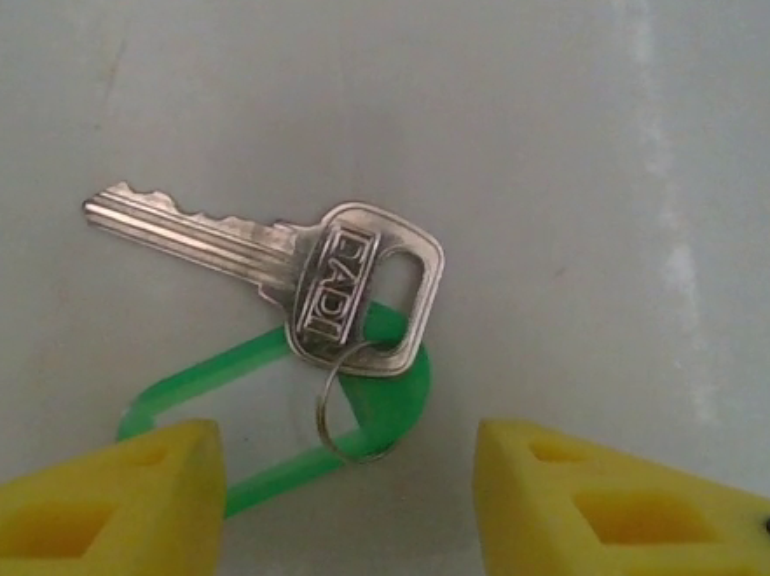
Q1. Sideways adjustment for the small silver metal key near (x=261, y=253)? Use a full sentence.
A1. Laterally, the small silver metal key near (x=261, y=253) lies away from the gripper tips by 1.3 centimeters to the left.

Q2. How much more must the gripper move forward for its fingers to be level with the small silver metal key near (x=261, y=253)? Use a full sentence.
A2. Looking down the gripper's axis, the fingertips are behind the small silver metal key near (x=261, y=253) by 2.0 centimeters.

